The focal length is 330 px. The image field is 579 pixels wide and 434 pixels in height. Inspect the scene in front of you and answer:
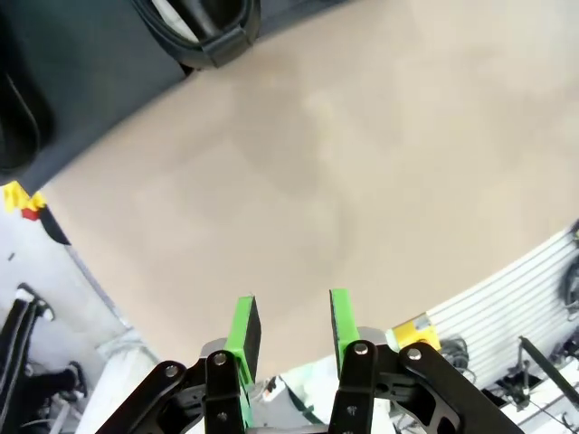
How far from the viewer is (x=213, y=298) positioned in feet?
1.285

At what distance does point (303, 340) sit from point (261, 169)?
0.778 feet

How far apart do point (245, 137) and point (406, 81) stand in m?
0.177

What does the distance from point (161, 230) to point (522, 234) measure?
47.6 cm

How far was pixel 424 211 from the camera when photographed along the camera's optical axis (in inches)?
14.26

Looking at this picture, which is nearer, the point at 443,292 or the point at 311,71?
the point at 311,71

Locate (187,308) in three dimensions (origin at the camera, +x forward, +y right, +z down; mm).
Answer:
(396, -132, 111)

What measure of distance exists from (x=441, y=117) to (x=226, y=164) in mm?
238

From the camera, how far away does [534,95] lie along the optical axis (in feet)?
1.019

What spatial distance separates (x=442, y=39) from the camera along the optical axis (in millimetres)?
288

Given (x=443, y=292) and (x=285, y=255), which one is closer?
(x=285, y=255)

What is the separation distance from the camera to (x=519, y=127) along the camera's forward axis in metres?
0.327

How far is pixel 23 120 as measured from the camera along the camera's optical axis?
0.203 m

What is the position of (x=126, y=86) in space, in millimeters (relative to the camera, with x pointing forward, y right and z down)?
(233, -137, -113)

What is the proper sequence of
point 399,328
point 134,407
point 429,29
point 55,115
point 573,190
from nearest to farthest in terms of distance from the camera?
point 134,407, point 55,115, point 429,29, point 573,190, point 399,328

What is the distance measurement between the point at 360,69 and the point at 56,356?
2353 millimetres

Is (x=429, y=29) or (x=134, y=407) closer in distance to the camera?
(x=134, y=407)

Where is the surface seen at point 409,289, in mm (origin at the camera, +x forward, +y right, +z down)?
(404, 154, 88)

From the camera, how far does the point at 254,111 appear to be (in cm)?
31.2

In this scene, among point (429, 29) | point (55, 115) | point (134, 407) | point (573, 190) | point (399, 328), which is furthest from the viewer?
point (399, 328)

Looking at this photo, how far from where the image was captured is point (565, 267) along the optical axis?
23.04 inches

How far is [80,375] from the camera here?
169.9 centimetres

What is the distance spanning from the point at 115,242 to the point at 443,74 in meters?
0.423
